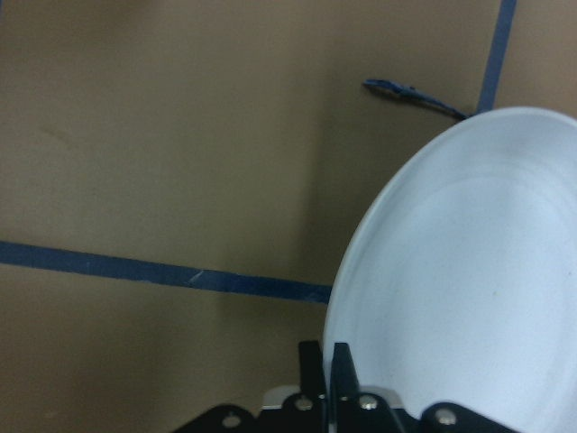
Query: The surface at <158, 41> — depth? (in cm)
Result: About 18.8 cm
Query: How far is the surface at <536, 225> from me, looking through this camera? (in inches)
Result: About 9.1 in
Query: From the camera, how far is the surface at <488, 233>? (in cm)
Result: About 22.7 cm
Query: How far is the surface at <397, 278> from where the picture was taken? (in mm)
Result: About 221 mm
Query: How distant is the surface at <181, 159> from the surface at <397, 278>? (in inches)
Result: About 4.9 in
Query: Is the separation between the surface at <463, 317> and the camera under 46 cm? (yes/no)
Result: Yes
